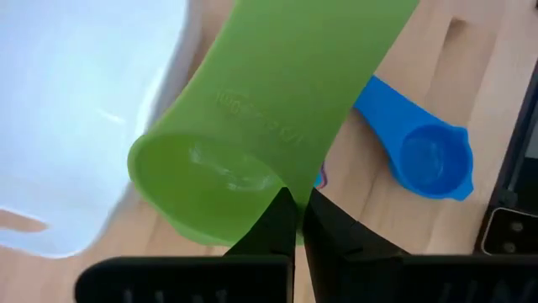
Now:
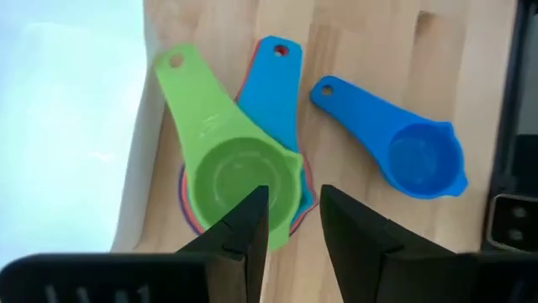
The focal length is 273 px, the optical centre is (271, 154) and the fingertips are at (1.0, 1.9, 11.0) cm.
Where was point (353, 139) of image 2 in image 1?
[368, 131]
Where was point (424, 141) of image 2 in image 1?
[436, 144]
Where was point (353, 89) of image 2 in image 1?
[378, 83]
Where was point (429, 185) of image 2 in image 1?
[435, 185]
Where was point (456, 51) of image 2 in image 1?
[482, 62]
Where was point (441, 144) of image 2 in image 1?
[453, 148]
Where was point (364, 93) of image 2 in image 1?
[387, 88]
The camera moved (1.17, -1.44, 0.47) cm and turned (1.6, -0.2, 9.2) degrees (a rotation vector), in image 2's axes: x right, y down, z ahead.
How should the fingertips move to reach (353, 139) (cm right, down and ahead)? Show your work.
Same point in image 1: (368, 131)
Lens distortion: small
Without the rotation = (368, 131) rotated by (-1.6, 0.2, -9.2) degrees = (364, 123)
Parallax in y = 123 - 139 = -16 px
Pixels from centre = 123 - 154 = -31 px
Depth = (focal length × move down - pixels from centre × move ahead) / parallax = (273 × (-1.44) - (-31) × 0.47) / (-16) = (-393.12 - (-14.57)) / (-16) = -378.55 / (-16) = 23.7 cm
Right of the camera = (x - centre x) × depth / focal length = (353 - 271) × 23.7 / 273 = 7.1 cm
Down from the camera = (y - centre y) × depth / focal length = (139 - 154) × 23.7 / 273 = -1.3 cm
Offset = (right, down, depth) - fingertips = (7.1, -1.3, 23.7) - (1.0, 1.9, 11.0) = (6.1, -3.2, 12.7) cm
Between the fingers? no
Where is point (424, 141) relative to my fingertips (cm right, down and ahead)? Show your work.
Same point in image 1: (436, 144)
Lens distortion: small
Without the rotation = (436, 144) rotated by (-1.6, 0.2, -9.2) degrees = (434, 125)
Parallax in y = 125 - 141 = -16 px
Pixels from centre = 125 - 154 = -29 px
Depth = (focal length × move down - pixels from centre × move ahead) / parallax = (273 × (-1.44) - (-29) × 0.47) / (-16) = (-393.12 - (-13.63)) / (-16) = -379.49 / (-16) = 23.7 cm
Right of the camera = (x - centre x) × depth / focal length = (424 - 271) × 23.7 / 273 = 13.3 cm
Down from the camera = (y - centre y) × depth / focal length = (141 - 154) × 23.7 / 273 = -1.1 cm
Offset = (right, down, depth) - fingertips = (13.3, -1.1, 23.7) - (1.0, 1.9, 11.0) = (12.3, -3.0, 12.7) cm
Between the fingers? no
